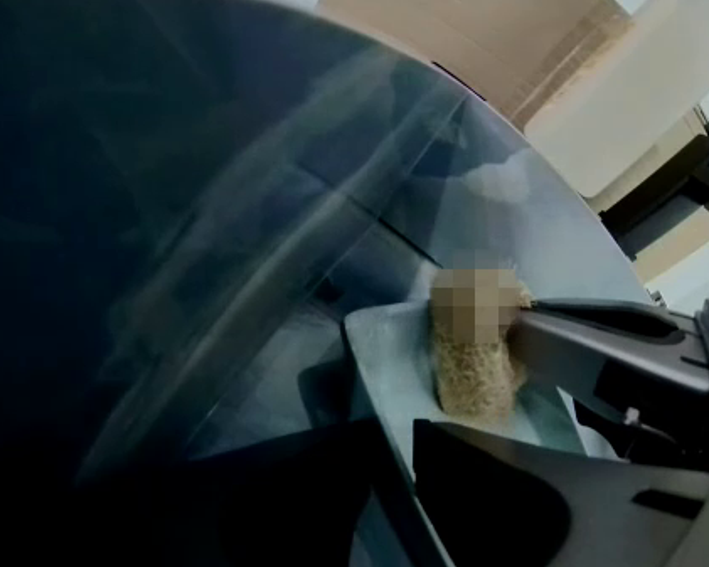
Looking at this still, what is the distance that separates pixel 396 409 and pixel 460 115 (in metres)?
0.199

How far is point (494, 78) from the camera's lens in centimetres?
21.4

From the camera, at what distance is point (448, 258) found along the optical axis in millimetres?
229

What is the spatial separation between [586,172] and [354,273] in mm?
188

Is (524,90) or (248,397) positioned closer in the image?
(248,397)

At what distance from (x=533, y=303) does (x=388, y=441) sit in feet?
0.358

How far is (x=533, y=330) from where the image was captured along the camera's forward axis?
106 mm

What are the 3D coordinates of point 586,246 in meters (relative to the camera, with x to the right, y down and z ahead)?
(0.185, -0.033, 0.155)

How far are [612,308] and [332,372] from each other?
0.168 meters

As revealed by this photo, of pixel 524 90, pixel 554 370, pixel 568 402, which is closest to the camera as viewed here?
pixel 554 370

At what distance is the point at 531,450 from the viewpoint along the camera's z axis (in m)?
0.053

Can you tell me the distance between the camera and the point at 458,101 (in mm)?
147

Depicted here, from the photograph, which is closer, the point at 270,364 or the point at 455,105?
the point at 270,364

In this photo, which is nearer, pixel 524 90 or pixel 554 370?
pixel 554 370

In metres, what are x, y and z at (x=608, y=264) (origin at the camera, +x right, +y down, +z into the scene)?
(0.210, -0.019, 0.152)

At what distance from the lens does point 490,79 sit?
21.6 centimetres

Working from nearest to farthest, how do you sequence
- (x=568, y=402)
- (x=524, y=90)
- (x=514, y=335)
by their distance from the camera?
(x=514, y=335), (x=568, y=402), (x=524, y=90)

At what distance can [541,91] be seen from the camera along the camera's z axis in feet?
0.649

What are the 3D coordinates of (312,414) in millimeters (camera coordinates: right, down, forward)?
(-23, 69, 123)

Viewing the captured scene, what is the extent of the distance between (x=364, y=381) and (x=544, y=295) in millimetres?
203

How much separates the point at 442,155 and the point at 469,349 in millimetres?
144

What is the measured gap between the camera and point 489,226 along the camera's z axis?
0.628ft

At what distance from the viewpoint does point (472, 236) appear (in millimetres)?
204
